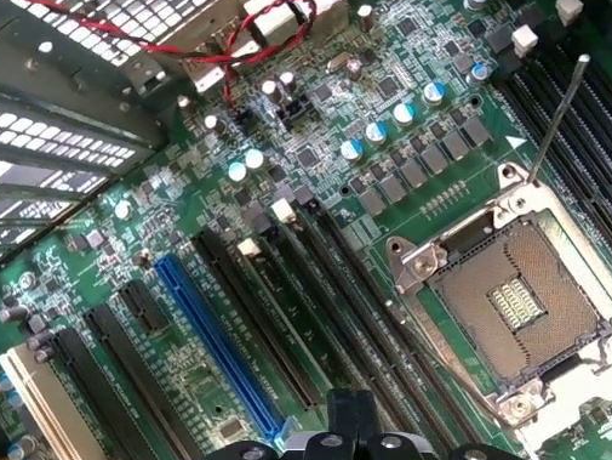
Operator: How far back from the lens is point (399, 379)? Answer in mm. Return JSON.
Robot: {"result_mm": 202}
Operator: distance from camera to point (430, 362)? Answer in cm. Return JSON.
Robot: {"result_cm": 20.4}
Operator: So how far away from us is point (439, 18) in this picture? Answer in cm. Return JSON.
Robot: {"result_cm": 20.2}
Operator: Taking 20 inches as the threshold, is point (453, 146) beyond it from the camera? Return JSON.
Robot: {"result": false}
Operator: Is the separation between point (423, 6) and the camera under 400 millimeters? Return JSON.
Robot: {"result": true}
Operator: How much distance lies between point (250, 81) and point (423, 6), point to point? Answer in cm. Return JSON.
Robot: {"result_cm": 8.2}
